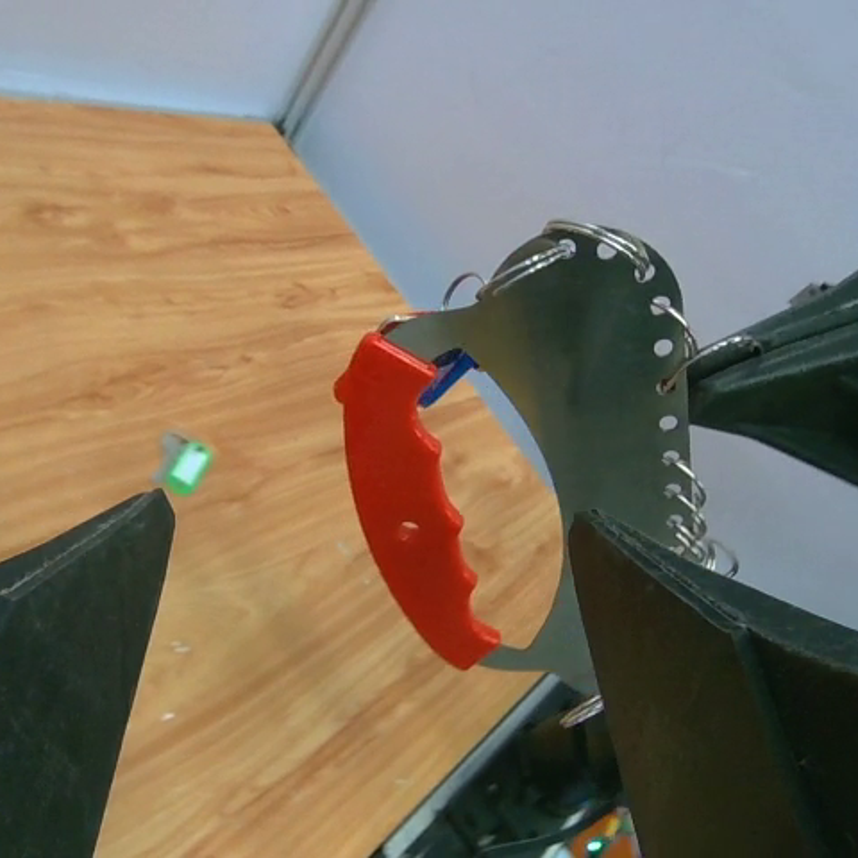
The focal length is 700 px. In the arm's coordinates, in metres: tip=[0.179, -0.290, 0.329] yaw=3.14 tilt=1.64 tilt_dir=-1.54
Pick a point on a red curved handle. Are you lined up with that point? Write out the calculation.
Red curved handle: at (408, 519)
Where the gripper would land if lowered vertically: (40, 846)
Error right in the image ~ 0.025 m
Error up in the image ~ 0.025 m
Image right, in the arm's axes = (cos(yaw), sin(yaw)) = (cos(3.14), sin(3.14)) = (-1.000, 0.002)
Image up, in the arm's axes = (-sin(yaw), cos(yaw)) = (-0.002, -1.000)
Move = error right * image right + error up * image up = 0.025 * (-1.000, 0.002) + 0.025 * (-0.002, -1.000) = (-0.025, -0.025) m
New position = tip + move = (0.179, -0.290) + (-0.025, -0.025) = (0.154, -0.315) m
Distance to move = sqrt((-0.025)**2 + (-0.025)**2) = 0.035 m
Lined up (within 0.02 m)? 0.035 >= 0.02, so no
